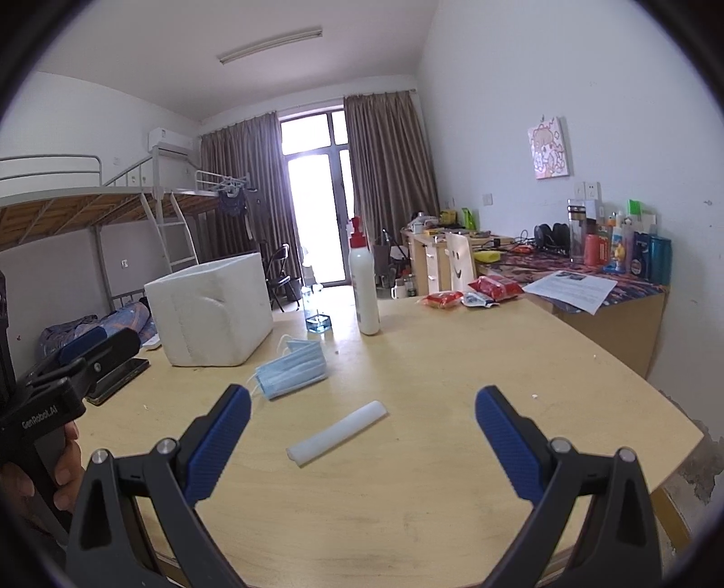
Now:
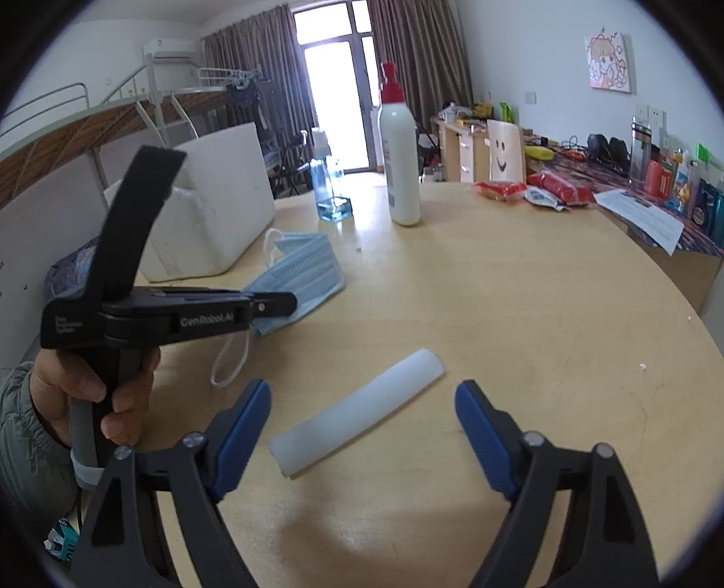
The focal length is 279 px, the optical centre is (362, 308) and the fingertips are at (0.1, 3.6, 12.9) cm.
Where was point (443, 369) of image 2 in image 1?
[386, 411]
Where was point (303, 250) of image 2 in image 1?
[303, 350]
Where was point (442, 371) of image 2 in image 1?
[385, 412]
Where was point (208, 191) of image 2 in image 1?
[233, 304]
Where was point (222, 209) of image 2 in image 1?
[241, 319]
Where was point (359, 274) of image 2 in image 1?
[337, 367]
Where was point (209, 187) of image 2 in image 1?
[234, 302]
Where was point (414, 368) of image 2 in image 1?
[370, 409]
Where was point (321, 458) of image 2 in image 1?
[318, 457]
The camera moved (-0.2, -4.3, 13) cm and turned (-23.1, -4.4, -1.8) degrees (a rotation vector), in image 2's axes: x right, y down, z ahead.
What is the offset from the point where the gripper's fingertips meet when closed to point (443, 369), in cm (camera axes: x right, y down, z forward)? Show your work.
Match in image 1: (386, 411)
Lens distortion: too large to triangulate
Depth ~ 15.5 cm
Right of the camera ~ 4.7 cm
Down from the camera ~ 3.6 cm
Offset = (right, down, depth) - fingertips = (4.7, 3.6, 15.5) - (0.1, 3.6, 12.9) = (4.6, 0.0, 2.6) cm
Would the fingertips close on that exact spot? no
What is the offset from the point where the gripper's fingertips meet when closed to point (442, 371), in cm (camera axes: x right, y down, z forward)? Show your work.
Match in image 1: (385, 412)
Lens distortion: too large to triangulate
Depth ~ 15.5 cm
Right of the camera ~ 4.7 cm
Down from the camera ~ 3.7 cm
Offset = (right, down, depth) - fingertips = (4.7, 3.7, 15.5) - (0.1, 3.6, 12.9) = (4.6, 0.1, 2.6) cm
Would the fingertips close on that exact spot? no
